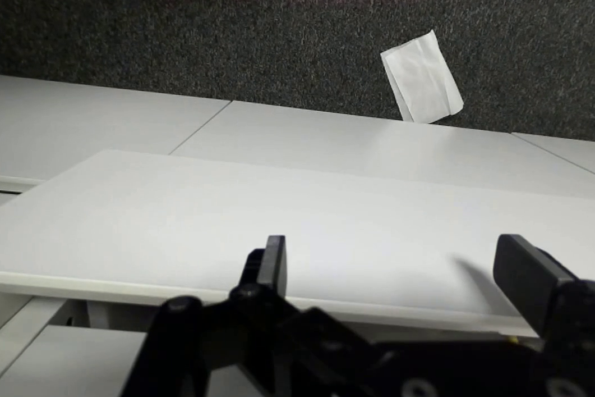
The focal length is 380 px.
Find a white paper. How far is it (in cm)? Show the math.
Pixel: (424, 89)
Endpoints: (394, 92), (449, 69)
Size in pixels = √((449 - 394)² + (92 - 69)²) = 60 px
Real size ≈ 13.5 cm
Depth = focal length × real size / size in pixels = 380 × 13.5 / 60 = 85.5 cm
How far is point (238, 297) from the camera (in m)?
0.115
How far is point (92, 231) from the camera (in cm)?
20.6
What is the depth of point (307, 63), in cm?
91.3
